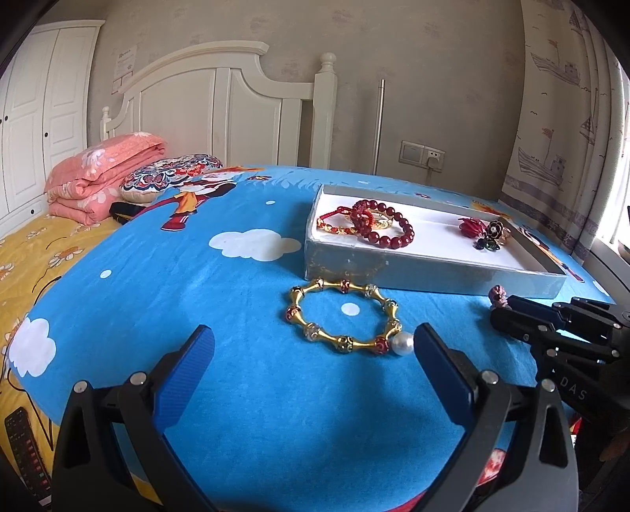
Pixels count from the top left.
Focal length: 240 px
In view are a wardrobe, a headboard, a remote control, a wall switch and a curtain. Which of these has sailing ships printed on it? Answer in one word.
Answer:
Curtain
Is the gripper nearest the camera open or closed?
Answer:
It is open.
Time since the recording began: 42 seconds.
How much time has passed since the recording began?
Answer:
42 seconds have passed since the recording began.
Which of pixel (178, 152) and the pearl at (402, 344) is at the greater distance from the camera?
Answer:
pixel (178, 152)
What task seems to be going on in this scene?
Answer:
Beaded bracelets seem to be being picked up and put into a shallow box.
